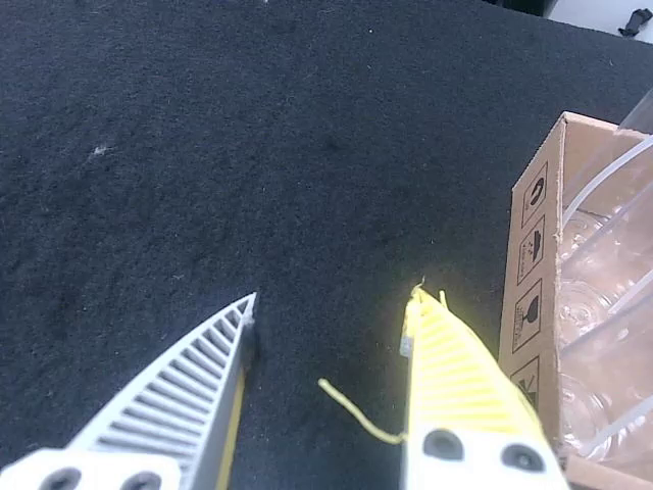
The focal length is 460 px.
camera-to-point 351,107 distance (metres): 0.274
the box near 533,256 z distance from camera (metres): 0.189
point 269,28 depth (from camera) (metres): 0.310
point 243,192 depth (metres): 0.230
